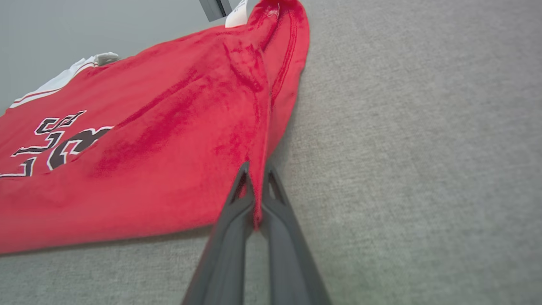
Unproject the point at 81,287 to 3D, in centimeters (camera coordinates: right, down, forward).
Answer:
(-10.3, 7.4, 11.6)

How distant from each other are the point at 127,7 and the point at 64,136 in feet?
1.610

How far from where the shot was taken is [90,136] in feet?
0.602

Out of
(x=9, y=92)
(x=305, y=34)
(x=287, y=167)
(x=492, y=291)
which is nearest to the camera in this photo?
(x=492, y=291)

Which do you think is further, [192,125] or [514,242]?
[192,125]

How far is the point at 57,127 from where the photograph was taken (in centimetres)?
21.2

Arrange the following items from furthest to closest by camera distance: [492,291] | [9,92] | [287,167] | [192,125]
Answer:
[9,92] → [192,125] → [287,167] → [492,291]

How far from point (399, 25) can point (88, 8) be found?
2.228 feet

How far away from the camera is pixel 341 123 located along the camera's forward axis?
13.5cm

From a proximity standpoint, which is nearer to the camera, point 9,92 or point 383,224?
point 383,224

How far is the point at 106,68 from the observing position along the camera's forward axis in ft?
0.872

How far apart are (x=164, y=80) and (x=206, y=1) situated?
1.456 feet

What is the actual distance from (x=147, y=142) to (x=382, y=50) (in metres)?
0.172

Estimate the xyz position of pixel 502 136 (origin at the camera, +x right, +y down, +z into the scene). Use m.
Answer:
(0.109, -0.008, 0.110)

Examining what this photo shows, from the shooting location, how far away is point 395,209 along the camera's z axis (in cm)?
10.3

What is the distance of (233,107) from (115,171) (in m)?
0.089

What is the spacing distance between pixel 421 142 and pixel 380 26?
0.114 m

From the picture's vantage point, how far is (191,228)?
118mm

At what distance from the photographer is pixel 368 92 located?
14.4cm

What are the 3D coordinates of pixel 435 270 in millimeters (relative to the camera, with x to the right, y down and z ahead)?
(62, 44, 88)

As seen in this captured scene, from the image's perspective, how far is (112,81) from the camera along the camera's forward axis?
245mm

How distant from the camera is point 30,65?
23.95 inches

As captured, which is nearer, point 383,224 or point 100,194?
point 383,224
